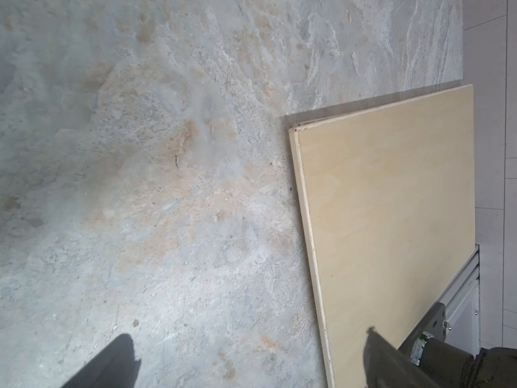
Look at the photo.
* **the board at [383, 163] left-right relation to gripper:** right
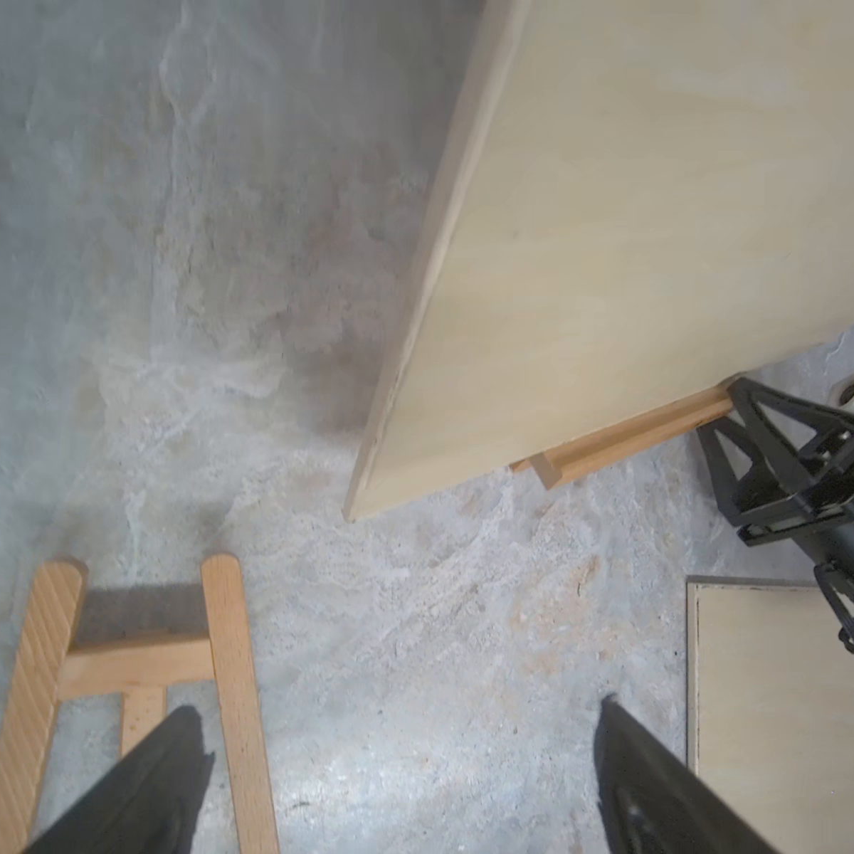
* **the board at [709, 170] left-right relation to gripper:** right
